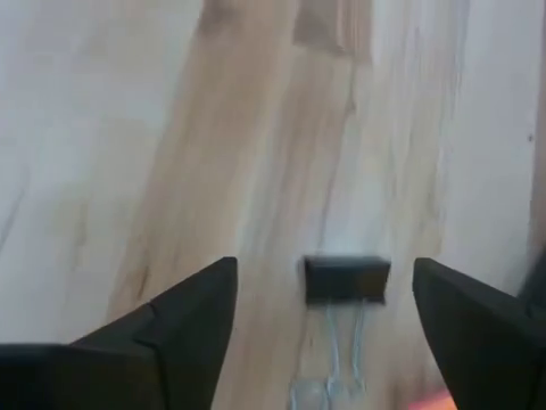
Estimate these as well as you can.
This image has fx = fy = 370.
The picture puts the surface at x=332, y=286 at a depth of 15 cm.
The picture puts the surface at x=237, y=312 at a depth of 15 cm.
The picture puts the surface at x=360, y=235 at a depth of 16 cm.
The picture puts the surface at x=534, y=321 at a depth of 6 cm.
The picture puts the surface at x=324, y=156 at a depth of 17 cm.
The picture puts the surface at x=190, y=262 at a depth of 15 cm.
